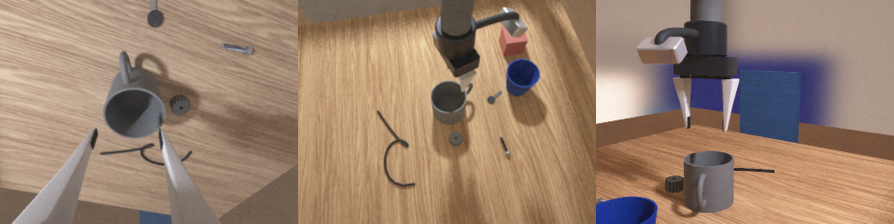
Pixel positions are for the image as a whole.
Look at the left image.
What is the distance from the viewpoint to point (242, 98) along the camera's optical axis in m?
0.31

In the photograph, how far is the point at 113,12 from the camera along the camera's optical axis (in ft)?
0.68

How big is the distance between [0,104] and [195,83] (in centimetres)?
38.3

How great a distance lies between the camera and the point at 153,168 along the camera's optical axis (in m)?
0.42

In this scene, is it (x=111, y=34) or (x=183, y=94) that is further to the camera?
(x=183, y=94)

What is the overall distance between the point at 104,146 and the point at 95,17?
10.76 inches

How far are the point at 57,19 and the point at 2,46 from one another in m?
0.11

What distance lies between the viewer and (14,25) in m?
0.20

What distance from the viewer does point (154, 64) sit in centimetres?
25.7

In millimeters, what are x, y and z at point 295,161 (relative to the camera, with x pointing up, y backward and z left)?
(-129, -432, -378)

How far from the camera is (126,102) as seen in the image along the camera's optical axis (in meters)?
0.29

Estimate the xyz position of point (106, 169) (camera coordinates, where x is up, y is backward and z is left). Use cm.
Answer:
(-15.9, -41.3, 12.1)

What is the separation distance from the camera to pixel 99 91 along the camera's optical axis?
277 mm

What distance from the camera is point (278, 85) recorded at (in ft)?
0.97

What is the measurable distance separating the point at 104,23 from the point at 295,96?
37.2cm
